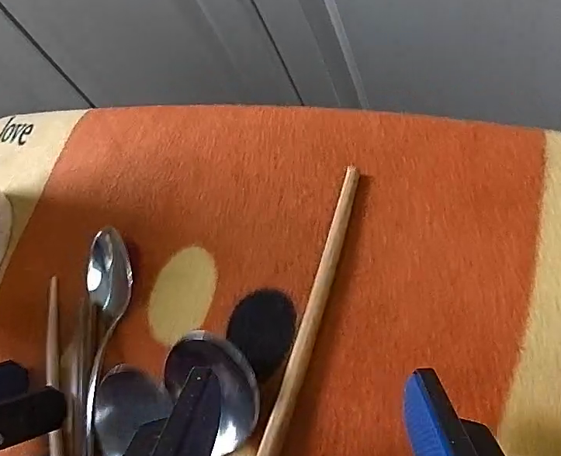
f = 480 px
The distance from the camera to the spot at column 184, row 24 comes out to twenty-three inches.
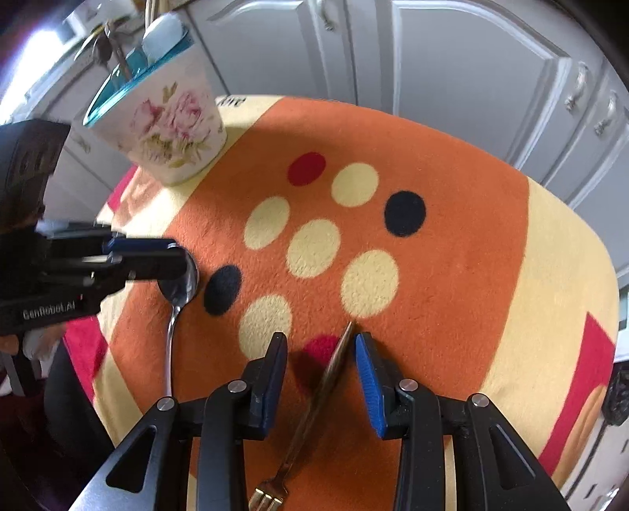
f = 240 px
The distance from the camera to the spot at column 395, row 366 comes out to four inches.
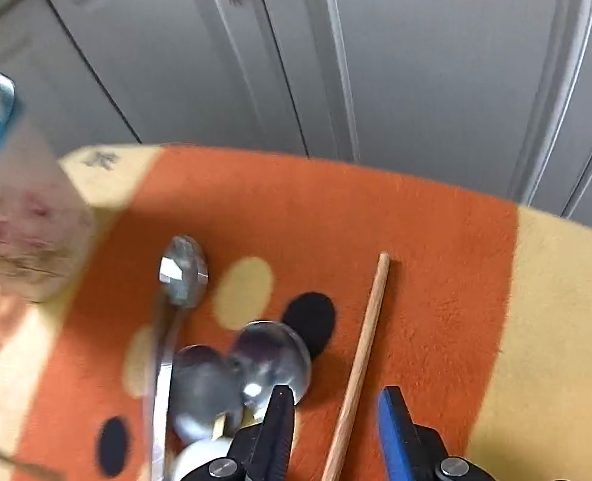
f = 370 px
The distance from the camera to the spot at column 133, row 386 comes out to seven inches.
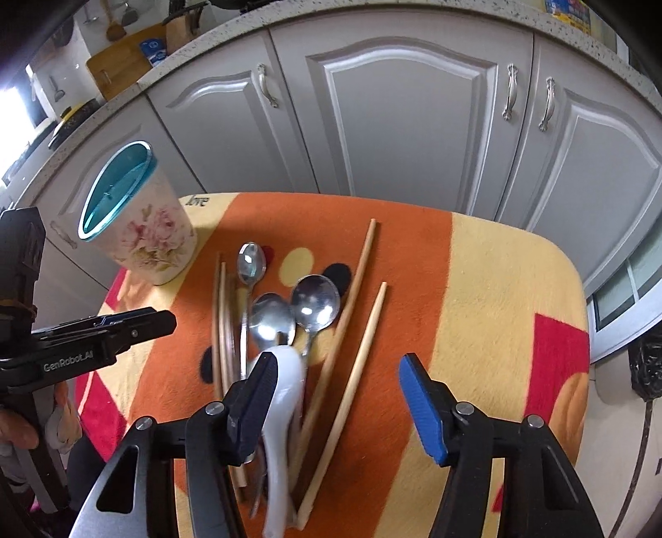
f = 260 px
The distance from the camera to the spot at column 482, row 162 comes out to fifteen inches.
